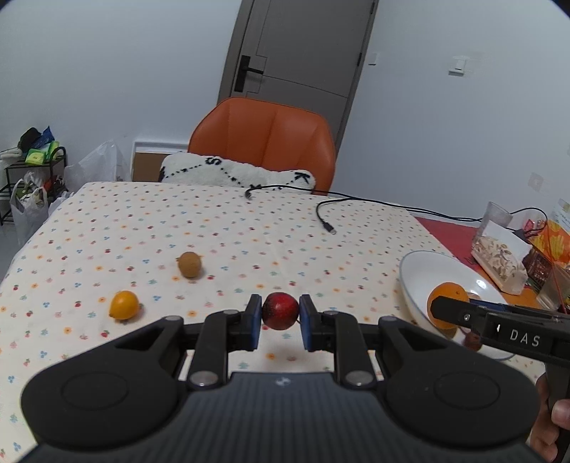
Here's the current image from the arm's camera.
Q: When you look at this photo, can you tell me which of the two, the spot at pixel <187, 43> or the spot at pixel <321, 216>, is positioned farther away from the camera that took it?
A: spot at pixel <187, 43>
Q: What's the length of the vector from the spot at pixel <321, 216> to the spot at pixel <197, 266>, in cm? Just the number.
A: 27.1
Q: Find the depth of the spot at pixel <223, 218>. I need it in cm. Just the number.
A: 38.2
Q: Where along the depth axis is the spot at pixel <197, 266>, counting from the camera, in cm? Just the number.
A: 25.8
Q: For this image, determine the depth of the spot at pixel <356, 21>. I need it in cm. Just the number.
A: 130.0
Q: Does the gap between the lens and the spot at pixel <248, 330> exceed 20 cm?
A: No
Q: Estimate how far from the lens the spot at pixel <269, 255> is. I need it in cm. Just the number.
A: 32.9
